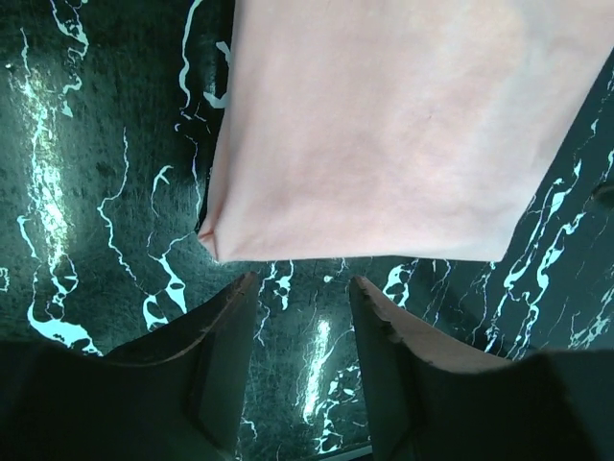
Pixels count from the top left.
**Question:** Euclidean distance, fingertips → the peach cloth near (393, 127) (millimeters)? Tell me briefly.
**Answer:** The Euclidean distance from the gripper fingertips to the peach cloth near (393, 127) is 100 millimeters.

